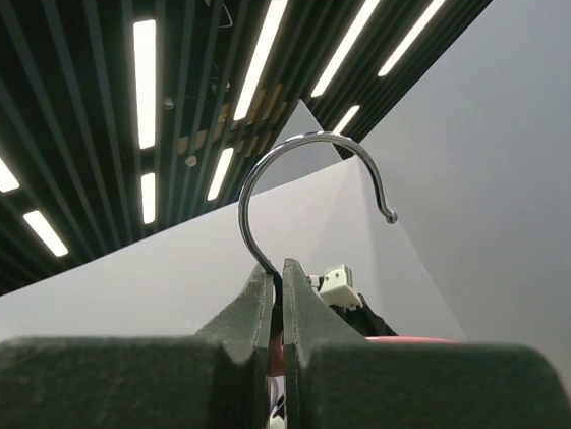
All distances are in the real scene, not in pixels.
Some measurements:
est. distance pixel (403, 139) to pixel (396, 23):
2.5 meters
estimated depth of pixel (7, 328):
0.8 meters
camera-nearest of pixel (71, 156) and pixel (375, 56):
Pixel (71, 156)
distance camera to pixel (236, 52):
2.6 meters
